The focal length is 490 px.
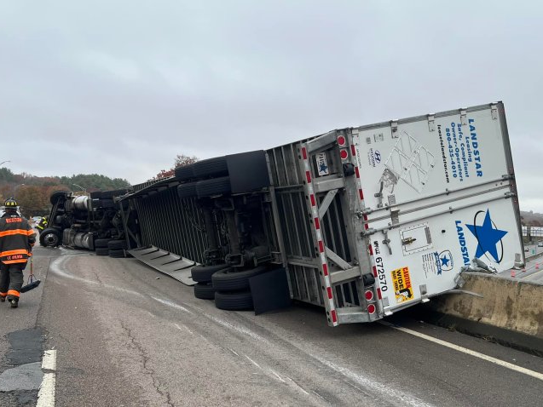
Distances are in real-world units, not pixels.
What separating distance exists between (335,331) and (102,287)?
19.5 ft

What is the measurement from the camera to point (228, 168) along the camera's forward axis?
7919 mm

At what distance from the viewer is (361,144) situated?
639 centimetres

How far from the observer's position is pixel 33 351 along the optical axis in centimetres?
551

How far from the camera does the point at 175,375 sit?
483 centimetres

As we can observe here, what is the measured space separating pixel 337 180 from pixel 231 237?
3.06 meters

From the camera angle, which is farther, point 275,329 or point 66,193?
point 66,193

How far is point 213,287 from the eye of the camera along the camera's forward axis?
844 centimetres

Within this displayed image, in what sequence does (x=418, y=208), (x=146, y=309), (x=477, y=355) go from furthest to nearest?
(x=146, y=309) > (x=418, y=208) > (x=477, y=355)

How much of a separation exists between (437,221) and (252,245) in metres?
3.26

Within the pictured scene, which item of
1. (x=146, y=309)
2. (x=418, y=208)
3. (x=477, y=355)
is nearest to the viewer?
(x=477, y=355)

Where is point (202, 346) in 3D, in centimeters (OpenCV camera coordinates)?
(-84, 173, 594)

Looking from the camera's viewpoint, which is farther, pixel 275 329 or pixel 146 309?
pixel 146 309

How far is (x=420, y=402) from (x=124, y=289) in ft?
24.4

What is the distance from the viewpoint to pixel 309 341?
6.19 metres

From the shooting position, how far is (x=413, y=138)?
22.4 ft

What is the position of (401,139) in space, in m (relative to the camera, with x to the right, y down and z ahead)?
(1.74, -0.86, 6.72)

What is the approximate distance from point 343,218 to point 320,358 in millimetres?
1872

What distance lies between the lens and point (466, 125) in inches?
286

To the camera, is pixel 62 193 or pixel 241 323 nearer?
pixel 241 323

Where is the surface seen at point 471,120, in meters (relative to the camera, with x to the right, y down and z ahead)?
(2.89, -1.20, 7.32)

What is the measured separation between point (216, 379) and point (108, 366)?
1188mm

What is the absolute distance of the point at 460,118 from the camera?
7.23 meters
